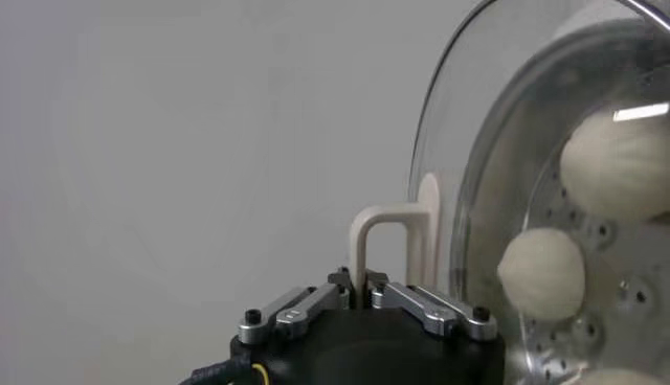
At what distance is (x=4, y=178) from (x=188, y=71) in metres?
0.350

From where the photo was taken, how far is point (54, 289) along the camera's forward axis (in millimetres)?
559

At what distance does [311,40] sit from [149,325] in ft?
1.735

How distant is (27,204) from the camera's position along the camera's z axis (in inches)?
21.88

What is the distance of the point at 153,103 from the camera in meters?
0.545

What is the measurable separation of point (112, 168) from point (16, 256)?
218 mm

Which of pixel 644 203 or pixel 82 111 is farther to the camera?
pixel 82 111

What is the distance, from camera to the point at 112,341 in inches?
22.00

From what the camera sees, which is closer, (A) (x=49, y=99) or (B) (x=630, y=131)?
(B) (x=630, y=131)

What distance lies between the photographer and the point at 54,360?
1.845 feet

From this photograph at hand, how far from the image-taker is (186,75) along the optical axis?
0.543 m

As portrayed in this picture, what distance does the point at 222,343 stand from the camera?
55.4cm

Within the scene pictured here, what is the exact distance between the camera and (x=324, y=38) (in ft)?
1.764

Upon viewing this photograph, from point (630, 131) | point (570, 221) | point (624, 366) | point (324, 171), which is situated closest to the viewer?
point (630, 131)

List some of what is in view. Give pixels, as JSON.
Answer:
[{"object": "clear glass lid", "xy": [461, 115]}, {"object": "handle", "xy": [359, 245]}]

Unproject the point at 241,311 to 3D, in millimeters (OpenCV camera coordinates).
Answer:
(-156, 186, 552)

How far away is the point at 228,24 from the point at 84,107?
10.58 inches

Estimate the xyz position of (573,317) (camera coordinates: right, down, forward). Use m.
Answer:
(0.190, 0.098, 0.275)
